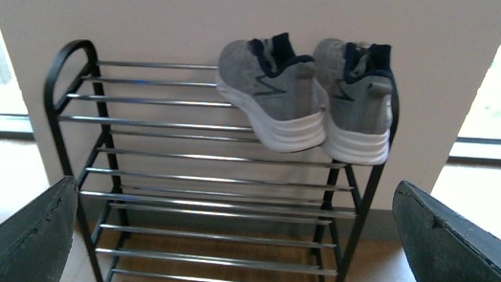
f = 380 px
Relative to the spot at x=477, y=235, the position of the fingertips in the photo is higher.
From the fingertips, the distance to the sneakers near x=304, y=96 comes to 333 mm.
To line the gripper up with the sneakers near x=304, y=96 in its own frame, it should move 100 mm right and 130 mm down.
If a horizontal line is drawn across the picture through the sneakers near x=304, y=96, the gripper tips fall below it.
